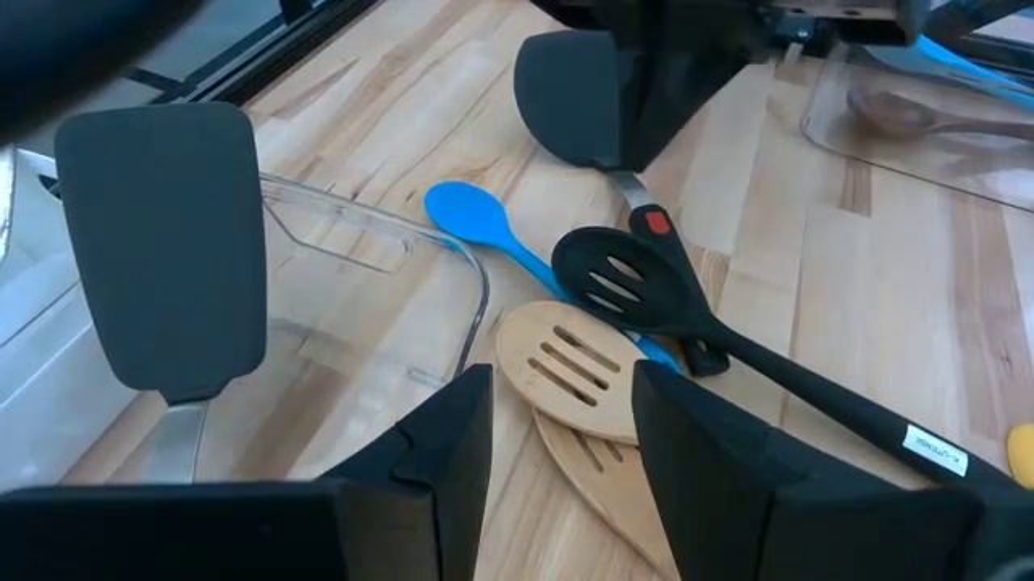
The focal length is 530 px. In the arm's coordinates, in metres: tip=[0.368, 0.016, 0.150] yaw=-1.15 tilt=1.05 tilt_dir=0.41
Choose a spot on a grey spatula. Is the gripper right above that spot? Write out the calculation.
Grey spatula: at (163, 242)
Where the gripper would land: (535, 569)
Gap right in the picture ≈ -0.156 m
Gap up in the picture ≈ 0.098 m
Picture right, in the arm's axes = (cos(yaw), sin(yaw)) = (cos(-1.15), sin(-1.15)) = (0.408, -0.913)
Picture up, in the arm's axes = (-sin(yaw), cos(yaw)) = (0.913, 0.408)
Move = gap right × picture right + gap up × picture up = -0.156 × (0.408, -0.913) + 0.098 × (0.913, 0.408) = (0.026, 0.182) m
Goal = tip + move = (0.368, 0.016) + (0.026, 0.182) = (0.394, 0.198) m
Length of the move = √(0.026² + 0.182²) = 0.184 m
Lined up (within 0.02 m)? 0.184 ≥ 0.02, so no
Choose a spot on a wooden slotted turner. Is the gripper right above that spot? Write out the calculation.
Wooden slotted turner: at (566, 370)
Where the gripper would land: (535, 569)
Gap right in the picture ≈ 0.017 m
Gap up in the picture ≈ 0.091 m
Picture right, in the arm's axes = (cos(yaw), sin(yaw)) = (cos(-1.15), sin(-1.15)) = (0.408, -0.913)
Picture up, in the arm's axes = (-sin(yaw), cos(yaw)) = (0.913, 0.408)
Move = gap right × picture right + gap up × picture up = 0.017 × (0.408, -0.913) + 0.091 × (0.913, 0.408) = (0.090, 0.022) m
Goal = tip + move = (0.368, 0.016) + (0.090, 0.022) = (0.458, 0.038) m
Length of the move = √(0.090² + 0.022²) = 0.093 m
Lined up (within 0.02 m)? 0.093 ≥ 0.02, so no
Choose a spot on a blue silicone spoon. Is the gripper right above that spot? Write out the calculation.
Blue silicone spoon: at (472, 212)
Where the gripper would land: (535, 569)
Gap right in the picture ≈ -0.039 m
Gap up in the picture ≈ 0.208 m
Picture right, in the arm's axes = (cos(yaw), sin(yaw)) = (cos(-1.15), sin(-1.15)) = (0.408, -0.913)
Picture up, in the arm's axes = (-sin(yaw), cos(yaw)) = (0.913, 0.408)
Move = gap right × picture right + gap up × picture up = -0.039 × (0.408, -0.913) + 0.208 × (0.913, 0.408) = (0.174, 0.120) m
Goal = tip + move = (0.368, 0.016) + (0.174, 0.120) = (0.542, 0.136) m
Length of the move = √(0.174² + 0.120²) = 0.211 m
Lined up (within 0.02 m)? 0.211 ≥ 0.02, so no
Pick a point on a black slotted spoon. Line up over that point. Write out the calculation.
Black slotted spoon: at (622, 286)
Where the gripper would land: (535, 569)
Gap right in the picture ≈ 0.050 m
Gap up in the picture ≈ 0.139 m
Picture right, in the arm's axes = (cos(yaw), sin(yaw)) = (cos(-1.15), sin(-1.15)) = (0.408, -0.913)
Picture up, in the arm's axes = (-sin(yaw), cos(yaw)) = (0.913, 0.408)
Move = gap right × picture right + gap up × picture up = 0.050 × (0.408, -0.913) + 0.139 × (0.913, 0.408) = (0.147, 0.011) m
Goal = tip + move = (0.368, 0.016) + (0.147, 0.011) = (0.515, 0.027) m
Length of the move = √(0.147² + 0.011²) = 0.147 m
Lined up to begin with (within 0.02 m)? 0.147 ≥ 0.02, so no
